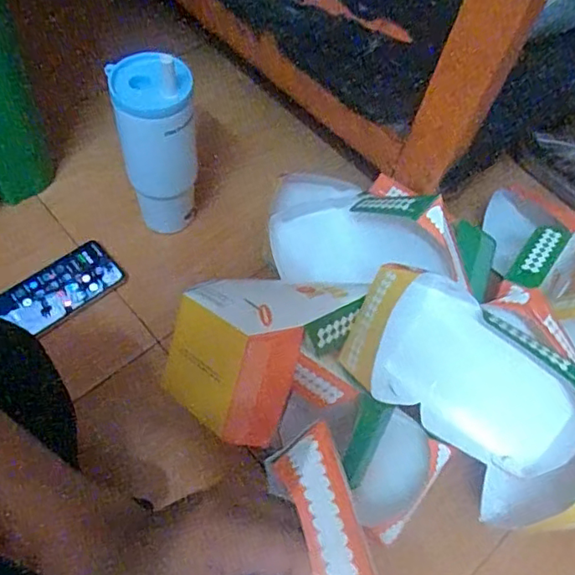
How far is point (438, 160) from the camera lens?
635mm

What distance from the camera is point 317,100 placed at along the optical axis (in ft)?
2.826

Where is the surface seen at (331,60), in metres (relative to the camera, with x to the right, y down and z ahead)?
(0.063, -0.332, 0.814)

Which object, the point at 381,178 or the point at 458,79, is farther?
the point at 381,178

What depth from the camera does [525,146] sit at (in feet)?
2.761

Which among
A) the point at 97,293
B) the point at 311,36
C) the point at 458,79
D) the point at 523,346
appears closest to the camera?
the point at 523,346

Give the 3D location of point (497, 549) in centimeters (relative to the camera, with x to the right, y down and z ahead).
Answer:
(21.6, 27.0, 58.1)

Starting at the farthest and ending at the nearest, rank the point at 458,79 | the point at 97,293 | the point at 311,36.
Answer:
1. the point at 311,36
2. the point at 97,293
3. the point at 458,79

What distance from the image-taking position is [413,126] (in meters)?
0.628

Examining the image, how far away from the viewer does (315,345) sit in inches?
17.80

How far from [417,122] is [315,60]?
26.2cm

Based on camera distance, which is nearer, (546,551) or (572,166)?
(546,551)

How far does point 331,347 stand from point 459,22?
1.100 ft

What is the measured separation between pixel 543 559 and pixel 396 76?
66.6cm

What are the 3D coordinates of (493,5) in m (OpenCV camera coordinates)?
(0.190, -0.260, 0.519)

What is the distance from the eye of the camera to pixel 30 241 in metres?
0.730

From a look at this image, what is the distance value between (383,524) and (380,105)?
2.086 ft

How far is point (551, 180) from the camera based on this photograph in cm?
82.2

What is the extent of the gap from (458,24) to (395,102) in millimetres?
341

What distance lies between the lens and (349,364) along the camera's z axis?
46.9 cm

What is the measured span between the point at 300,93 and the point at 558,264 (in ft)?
1.512

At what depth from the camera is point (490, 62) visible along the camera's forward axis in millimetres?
562

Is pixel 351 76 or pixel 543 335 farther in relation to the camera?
pixel 351 76
